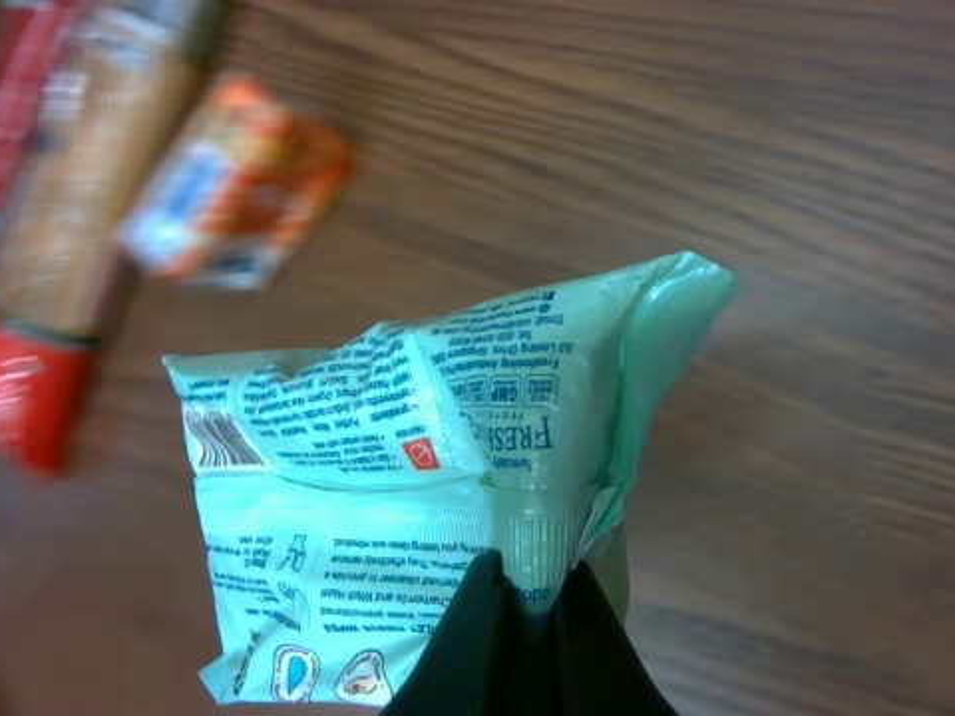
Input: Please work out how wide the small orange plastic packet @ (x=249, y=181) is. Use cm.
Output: 5.5 centimeters wide.
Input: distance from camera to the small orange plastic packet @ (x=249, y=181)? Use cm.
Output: 22.3 centimeters from the camera.
